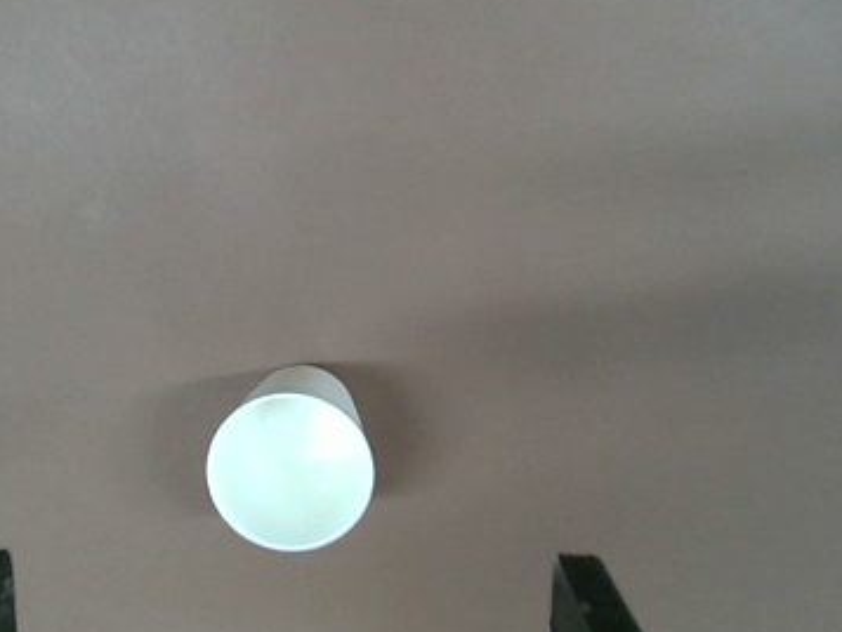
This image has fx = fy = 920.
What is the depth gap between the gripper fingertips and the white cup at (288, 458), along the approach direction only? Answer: 9.9 inches
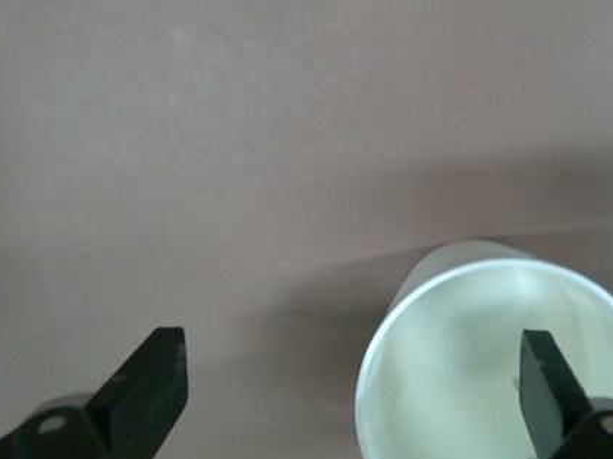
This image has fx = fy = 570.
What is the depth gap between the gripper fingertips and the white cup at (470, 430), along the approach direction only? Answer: 1.2 inches
